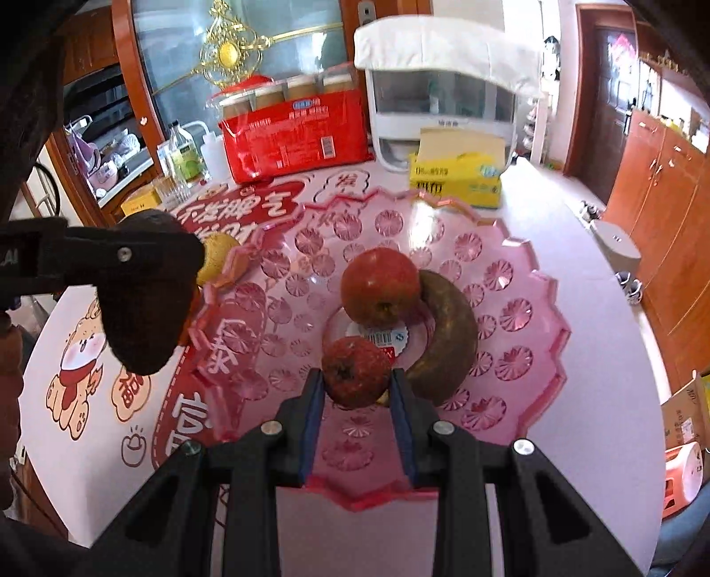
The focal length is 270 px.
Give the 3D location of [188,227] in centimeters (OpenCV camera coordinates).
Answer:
(-31.6, -14.7, 42.9)

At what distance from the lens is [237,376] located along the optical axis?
16.8 cm

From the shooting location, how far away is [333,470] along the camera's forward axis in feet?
0.39

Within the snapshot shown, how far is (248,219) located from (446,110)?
0.37m

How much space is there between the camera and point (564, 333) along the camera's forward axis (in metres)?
0.14

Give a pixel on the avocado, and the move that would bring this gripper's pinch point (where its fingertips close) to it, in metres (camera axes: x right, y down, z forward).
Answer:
(143, 328), offset (-0.090, -0.027, -0.041)

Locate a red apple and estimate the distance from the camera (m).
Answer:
(379, 287), 0.199 m

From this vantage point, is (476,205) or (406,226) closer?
(406,226)

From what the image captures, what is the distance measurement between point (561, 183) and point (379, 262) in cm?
285.7

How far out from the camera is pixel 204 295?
0.644 ft

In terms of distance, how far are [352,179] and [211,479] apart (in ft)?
1.56

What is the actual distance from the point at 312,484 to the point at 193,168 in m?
0.76

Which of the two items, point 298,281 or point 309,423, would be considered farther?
point 298,281

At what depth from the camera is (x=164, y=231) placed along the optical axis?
0.09 metres

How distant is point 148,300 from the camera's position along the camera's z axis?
0.09 meters

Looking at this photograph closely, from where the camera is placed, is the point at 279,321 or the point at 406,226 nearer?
the point at 279,321

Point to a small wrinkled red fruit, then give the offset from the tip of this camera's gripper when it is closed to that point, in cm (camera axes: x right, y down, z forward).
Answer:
(355, 371), offset (-0.1, -0.9, -2.0)

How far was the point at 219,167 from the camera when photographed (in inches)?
21.25

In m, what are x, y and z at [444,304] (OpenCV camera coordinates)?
(0.067, -0.001, 0.199)

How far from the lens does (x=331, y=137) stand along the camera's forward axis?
440 mm

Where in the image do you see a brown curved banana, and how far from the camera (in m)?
(448, 328), 0.183 m
